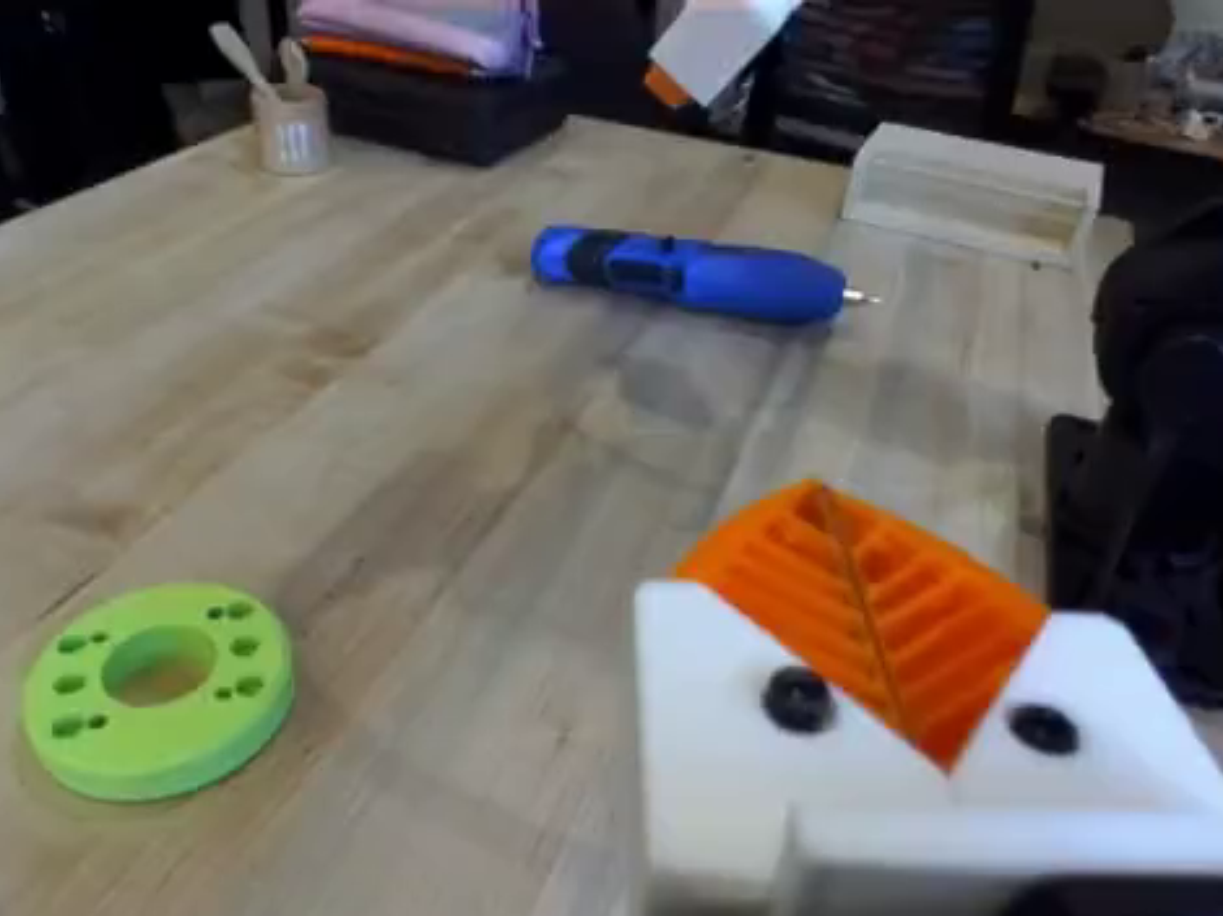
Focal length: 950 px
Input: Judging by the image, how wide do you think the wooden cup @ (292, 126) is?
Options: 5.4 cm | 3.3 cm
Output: 5.4 cm
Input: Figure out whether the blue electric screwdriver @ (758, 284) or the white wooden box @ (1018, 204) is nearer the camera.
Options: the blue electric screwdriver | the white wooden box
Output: the blue electric screwdriver
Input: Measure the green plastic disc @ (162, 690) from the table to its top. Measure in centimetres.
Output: 2.1 cm
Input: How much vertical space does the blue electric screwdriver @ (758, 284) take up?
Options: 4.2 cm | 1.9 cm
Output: 4.2 cm
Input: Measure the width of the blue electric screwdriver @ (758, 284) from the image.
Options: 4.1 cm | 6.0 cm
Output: 4.1 cm
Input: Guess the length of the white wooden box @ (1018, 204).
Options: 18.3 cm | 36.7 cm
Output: 18.3 cm
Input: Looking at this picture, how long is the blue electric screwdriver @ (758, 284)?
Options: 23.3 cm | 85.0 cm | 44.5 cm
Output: 23.3 cm
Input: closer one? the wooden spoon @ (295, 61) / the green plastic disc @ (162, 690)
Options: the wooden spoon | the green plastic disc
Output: the green plastic disc
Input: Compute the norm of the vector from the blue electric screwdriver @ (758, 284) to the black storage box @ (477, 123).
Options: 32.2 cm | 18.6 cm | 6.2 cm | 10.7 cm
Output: 32.2 cm
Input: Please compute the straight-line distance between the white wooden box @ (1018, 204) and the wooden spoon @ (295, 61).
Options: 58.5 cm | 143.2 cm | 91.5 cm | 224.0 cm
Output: 58.5 cm
